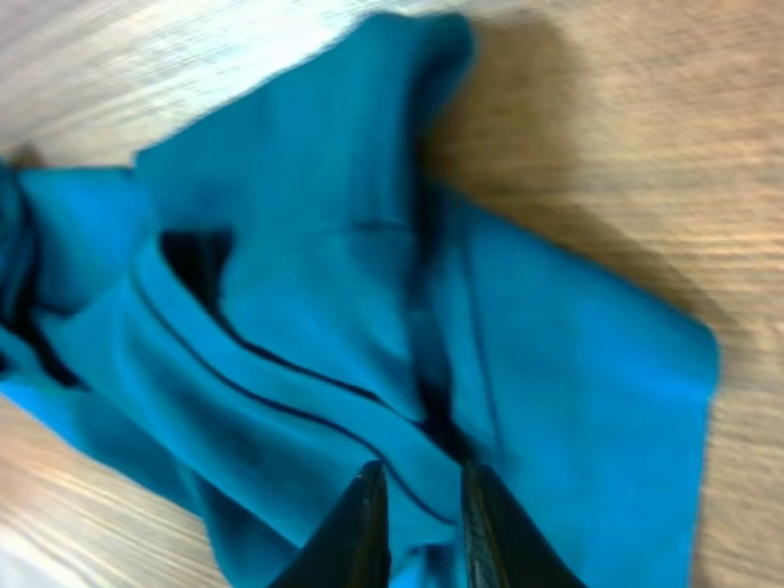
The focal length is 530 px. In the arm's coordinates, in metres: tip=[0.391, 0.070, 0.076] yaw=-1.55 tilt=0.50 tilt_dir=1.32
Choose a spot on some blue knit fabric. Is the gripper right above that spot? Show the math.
Blue knit fabric: pixel (250, 309)
Where the gripper would land: (545, 354)
Offset right in the picture ≈ -0.090 m
Offset up in the picture ≈ 0.007 m
Picture right, in the arm's axes = (cos(yaw), sin(yaw)) = (cos(-1.55), sin(-1.55)) = (0.021, -1.000)
Picture up, in the arm's axes = (-sin(yaw), cos(yaw)) = (1.000, 0.021)
Move = offset right · picture right + offset up · picture up = -0.090 · (0.021, -1.000) + 0.007 · (1.000, 0.021) = (0.005, 0.090) m
Target = tip + move = (0.391, 0.070) + (0.005, 0.090) = (0.396, 0.160) m
Length of the move = √(0.005² + 0.090²) = 0.090 m
Lined up (within 0.02 m)? 0.090 ≥ 0.02, so no
